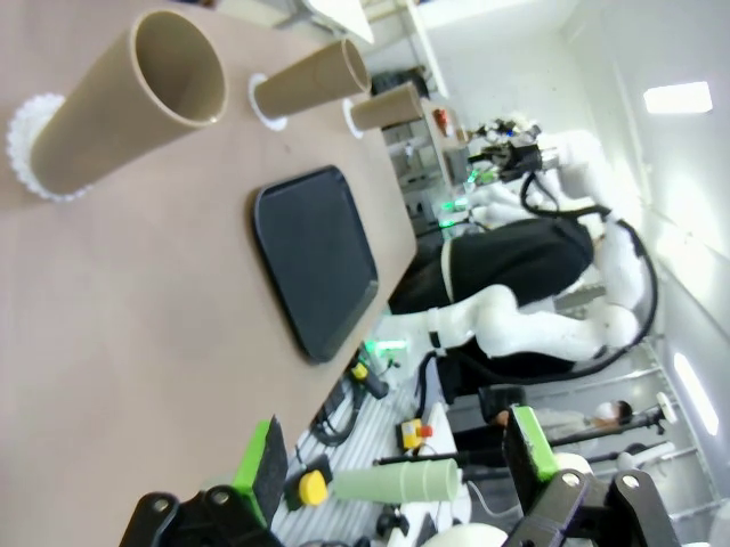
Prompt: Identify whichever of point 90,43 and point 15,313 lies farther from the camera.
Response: The more distant is point 90,43.

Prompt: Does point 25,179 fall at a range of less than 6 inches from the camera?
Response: No

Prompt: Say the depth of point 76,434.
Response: Roughly 9.7 inches.

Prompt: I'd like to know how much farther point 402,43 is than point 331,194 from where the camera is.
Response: By about 111.4 inches.

